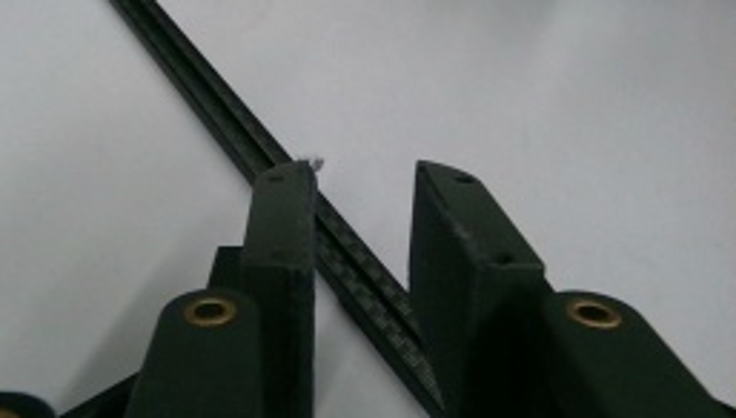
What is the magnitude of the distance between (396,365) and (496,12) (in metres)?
0.130

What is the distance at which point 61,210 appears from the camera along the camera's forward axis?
133 mm

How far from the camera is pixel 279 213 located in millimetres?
80

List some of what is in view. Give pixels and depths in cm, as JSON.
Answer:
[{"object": "chopsticks", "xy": [176, 75], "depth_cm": 15.9}]

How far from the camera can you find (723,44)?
0.233m

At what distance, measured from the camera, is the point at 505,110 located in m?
0.186

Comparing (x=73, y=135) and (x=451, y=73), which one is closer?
(x=73, y=135)

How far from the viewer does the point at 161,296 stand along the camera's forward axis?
130mm

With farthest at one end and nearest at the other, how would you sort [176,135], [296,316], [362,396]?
[176,135]
[362,396]
[296,316]

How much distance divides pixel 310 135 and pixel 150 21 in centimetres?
5.7

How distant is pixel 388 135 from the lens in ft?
0.556

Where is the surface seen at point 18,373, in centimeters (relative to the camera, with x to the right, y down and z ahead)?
(-6.7, 3.2, 11.5)

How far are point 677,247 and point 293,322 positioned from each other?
0.453ft

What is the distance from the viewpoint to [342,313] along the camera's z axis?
0.456 ft

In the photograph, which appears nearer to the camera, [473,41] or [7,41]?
[7,41]

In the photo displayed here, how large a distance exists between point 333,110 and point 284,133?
0.65 inches

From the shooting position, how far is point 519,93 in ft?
0.630

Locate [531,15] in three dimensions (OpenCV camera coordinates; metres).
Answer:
(0.055, -0.066, 0.214)
